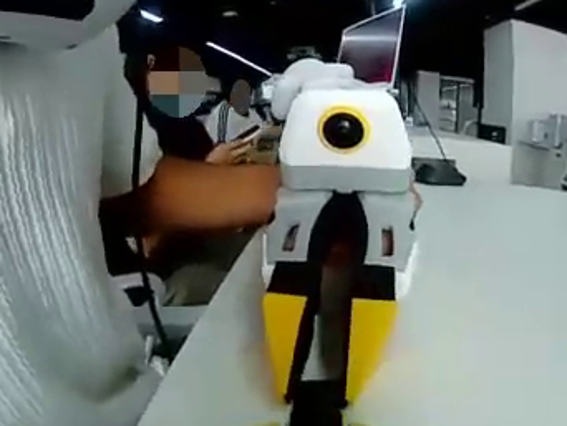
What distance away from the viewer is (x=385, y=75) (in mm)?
827

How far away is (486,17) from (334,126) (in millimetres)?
5579

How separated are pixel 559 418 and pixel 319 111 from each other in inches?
8.33

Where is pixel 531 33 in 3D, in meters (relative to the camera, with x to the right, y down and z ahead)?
(3.206, -2.683, 3.459)

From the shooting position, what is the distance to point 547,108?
360.0 cm

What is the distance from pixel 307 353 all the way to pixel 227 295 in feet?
0.310

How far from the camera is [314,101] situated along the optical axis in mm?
207

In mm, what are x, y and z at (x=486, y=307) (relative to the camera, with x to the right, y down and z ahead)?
(139, 60, 204)

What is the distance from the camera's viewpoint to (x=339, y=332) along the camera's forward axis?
0.628 ft

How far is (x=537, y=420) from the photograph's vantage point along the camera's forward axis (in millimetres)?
106

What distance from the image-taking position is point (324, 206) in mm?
202

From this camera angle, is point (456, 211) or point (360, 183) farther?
point (456, 211)

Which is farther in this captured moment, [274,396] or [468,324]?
[468,324]

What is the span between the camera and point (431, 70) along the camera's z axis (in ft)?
18.433

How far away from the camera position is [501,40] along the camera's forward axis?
388.4 centimetres

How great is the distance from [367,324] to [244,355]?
2.73 inches

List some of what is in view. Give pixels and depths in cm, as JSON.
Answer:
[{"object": "buckle", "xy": [315, 410], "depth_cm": 13.0}]

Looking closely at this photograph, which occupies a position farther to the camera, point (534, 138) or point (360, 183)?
point (534, 138)
